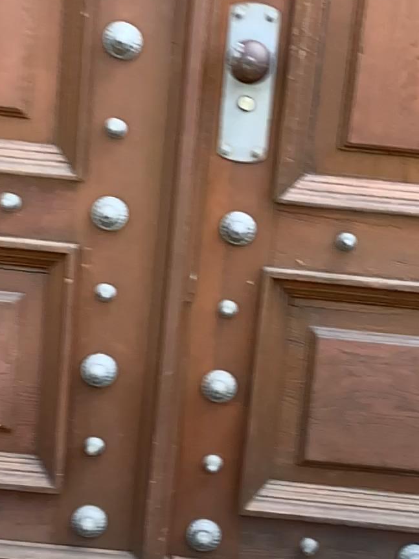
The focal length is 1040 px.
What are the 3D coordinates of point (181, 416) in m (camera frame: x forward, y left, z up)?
(1.94, 0.05, -0.25)

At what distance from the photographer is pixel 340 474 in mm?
1970

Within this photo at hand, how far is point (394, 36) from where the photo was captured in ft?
5.90

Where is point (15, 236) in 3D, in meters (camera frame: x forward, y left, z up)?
(1.90, 0.35, 0.08)

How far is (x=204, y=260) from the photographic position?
187 cm

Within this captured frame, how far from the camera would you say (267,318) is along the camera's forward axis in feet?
6.29

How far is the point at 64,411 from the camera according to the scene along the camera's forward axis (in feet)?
6.49

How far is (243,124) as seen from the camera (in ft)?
6.03

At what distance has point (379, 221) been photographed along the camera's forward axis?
1.87 metres

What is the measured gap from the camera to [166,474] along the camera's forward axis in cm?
196

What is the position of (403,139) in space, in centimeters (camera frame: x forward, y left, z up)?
(184, -35, 25)

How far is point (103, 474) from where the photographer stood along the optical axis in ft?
6.52
